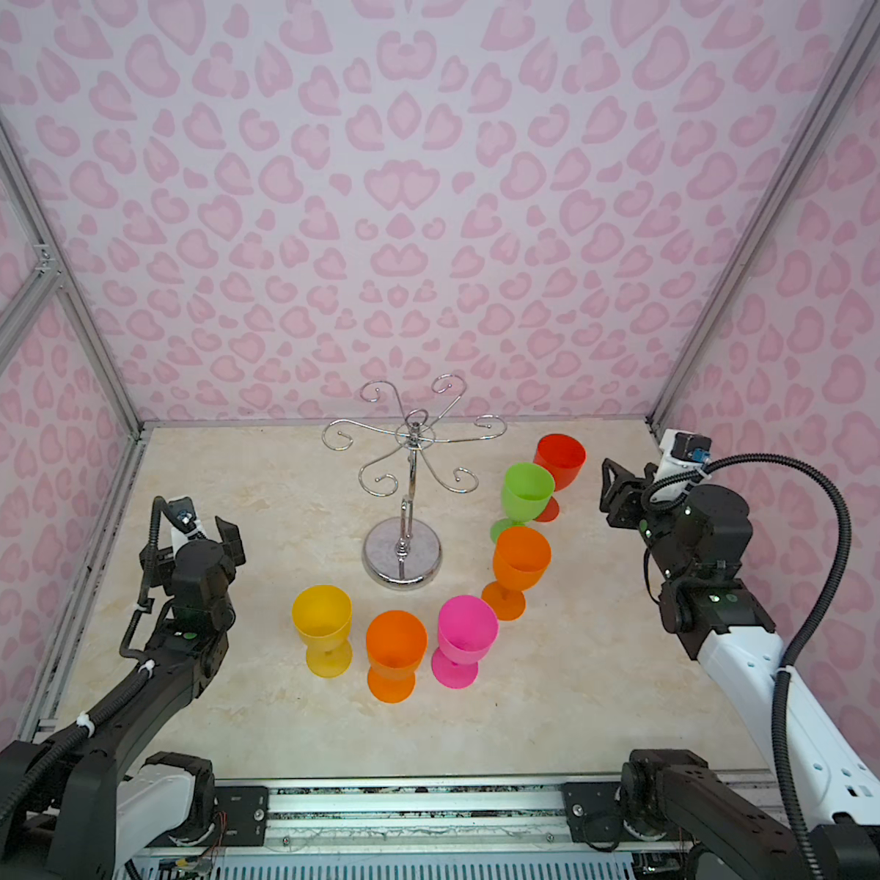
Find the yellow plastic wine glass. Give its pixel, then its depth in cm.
(323, 621), 83.2 cm
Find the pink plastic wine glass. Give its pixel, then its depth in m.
(468, 628), 0.784 m
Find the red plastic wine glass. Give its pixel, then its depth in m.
(564, 455), 0.957 m
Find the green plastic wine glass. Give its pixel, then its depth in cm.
(529, 488), 96.8 cm
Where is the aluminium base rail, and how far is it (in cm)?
(460, 820), 75.4 cm
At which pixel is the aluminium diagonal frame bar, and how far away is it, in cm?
(43, 279), 89.9 cm
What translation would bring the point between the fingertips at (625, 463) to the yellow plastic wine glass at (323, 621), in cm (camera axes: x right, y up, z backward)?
-43.3, -23.9, -5.4
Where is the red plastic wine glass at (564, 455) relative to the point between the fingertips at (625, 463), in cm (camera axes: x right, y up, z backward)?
-2.3, 1.7, -17.9
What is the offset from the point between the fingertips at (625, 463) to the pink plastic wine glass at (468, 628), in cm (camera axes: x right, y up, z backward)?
-22.3, -23.6, -0.6
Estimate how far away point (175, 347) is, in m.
1.110
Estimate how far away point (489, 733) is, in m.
0.821
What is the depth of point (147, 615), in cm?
68.5
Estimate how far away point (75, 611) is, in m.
0.993
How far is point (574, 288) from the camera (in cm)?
102.3
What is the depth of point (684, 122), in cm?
81.9
